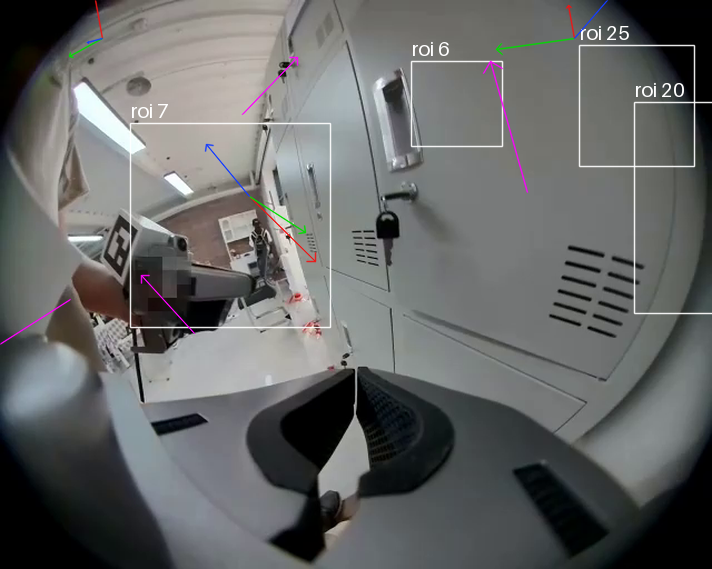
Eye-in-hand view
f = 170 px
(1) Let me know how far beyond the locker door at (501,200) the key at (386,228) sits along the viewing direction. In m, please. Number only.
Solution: 0.053
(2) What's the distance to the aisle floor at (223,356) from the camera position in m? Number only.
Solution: 1.726
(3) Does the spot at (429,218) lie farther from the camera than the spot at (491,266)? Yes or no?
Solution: yes
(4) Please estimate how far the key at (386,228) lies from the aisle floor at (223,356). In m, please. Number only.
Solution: 2.550
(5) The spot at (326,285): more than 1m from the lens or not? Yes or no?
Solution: no
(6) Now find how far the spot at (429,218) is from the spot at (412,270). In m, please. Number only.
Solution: 0.068
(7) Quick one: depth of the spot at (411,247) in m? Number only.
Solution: 0.189
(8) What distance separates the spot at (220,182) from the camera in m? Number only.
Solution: 3.050
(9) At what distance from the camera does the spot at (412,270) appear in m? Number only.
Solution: 0.201
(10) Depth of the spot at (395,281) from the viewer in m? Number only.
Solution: 0.257
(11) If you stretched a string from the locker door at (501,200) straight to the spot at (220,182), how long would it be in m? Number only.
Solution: 5.146
